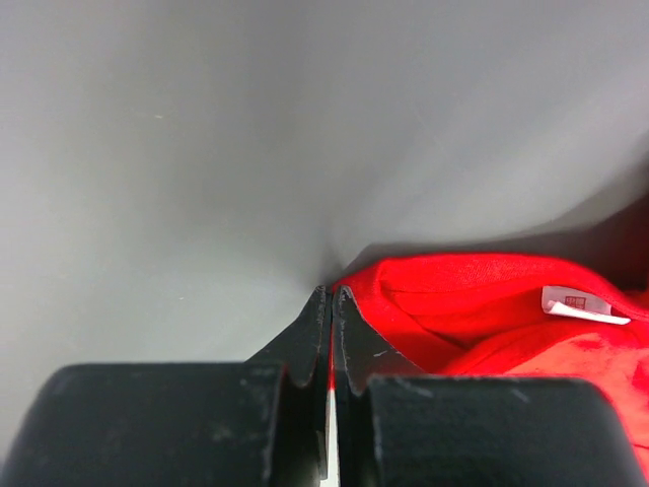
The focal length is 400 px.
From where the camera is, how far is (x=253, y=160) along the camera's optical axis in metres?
0.116

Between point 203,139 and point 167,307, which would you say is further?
point 167,307

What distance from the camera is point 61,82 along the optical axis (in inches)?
3.82

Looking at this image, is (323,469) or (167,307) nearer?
(323,469)

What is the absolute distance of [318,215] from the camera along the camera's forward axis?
131 millimetres

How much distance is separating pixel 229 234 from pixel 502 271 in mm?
98

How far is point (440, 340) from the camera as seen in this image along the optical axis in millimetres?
155

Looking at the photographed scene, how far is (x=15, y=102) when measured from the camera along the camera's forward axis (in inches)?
3.90

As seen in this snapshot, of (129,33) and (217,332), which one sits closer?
(129,33)

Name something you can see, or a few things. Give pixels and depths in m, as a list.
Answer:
- small white label (583,303): 0.145 m

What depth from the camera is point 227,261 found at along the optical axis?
139 millimetres

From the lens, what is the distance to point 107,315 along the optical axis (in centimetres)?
14.9

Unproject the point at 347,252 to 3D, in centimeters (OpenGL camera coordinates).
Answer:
(0.6, -0.3, -14.3)

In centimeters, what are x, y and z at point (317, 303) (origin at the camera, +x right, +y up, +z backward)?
(-0.4, -1.8, -12.1)

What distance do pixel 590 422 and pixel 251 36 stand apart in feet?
0.326

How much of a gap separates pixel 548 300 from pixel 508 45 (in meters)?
0.091

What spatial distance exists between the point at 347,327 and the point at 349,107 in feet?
0.195

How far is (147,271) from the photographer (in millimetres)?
138
